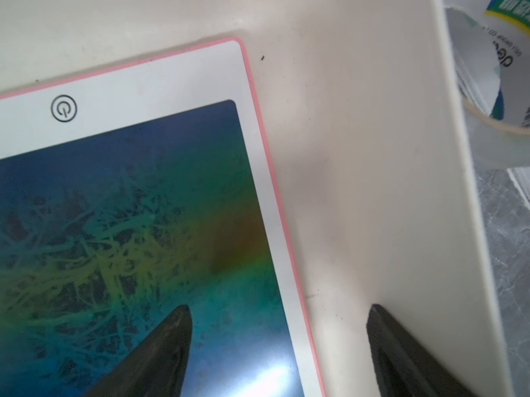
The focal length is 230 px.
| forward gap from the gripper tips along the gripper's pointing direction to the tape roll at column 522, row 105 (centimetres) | 6.2 |
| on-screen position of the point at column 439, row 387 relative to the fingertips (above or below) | below |
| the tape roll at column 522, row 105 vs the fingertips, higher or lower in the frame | higher |
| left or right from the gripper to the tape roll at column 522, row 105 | right |
